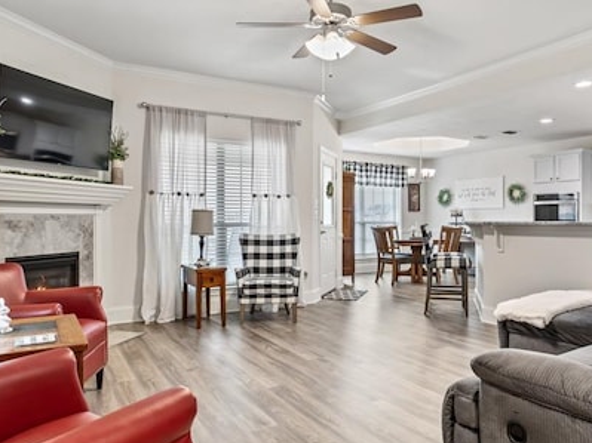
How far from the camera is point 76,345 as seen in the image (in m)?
2.01

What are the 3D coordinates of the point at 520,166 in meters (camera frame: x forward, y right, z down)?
(8.21, 4.03, -0.99)

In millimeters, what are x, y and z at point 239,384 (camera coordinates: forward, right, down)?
(3123, -363, 1066)

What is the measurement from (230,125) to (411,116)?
2.17 metres

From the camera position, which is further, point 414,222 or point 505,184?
point 414,222

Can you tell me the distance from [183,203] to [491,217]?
620cm

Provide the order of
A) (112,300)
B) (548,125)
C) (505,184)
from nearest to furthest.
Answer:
(112,300) → (548,125) → (505,184)

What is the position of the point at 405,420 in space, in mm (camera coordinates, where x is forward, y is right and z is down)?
(2531, 596, 1070)

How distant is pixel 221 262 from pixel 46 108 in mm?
2393

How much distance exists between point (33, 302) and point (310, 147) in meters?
3.66

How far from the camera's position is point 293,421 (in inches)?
101

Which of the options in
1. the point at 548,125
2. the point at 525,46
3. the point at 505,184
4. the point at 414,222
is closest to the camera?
the point at 525,46

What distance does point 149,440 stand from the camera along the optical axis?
116cm

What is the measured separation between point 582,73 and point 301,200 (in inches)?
127

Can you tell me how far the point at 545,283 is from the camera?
4207 millimetres

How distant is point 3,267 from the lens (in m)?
2.98

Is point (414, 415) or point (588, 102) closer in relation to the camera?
point (414, 415)

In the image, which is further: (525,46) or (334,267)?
(334,267)

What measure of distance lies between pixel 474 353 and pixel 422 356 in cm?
44

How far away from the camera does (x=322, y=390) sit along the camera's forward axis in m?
3.00

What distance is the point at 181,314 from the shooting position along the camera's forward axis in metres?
5.06

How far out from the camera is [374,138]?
716 centimetres

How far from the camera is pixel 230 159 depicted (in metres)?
5.45
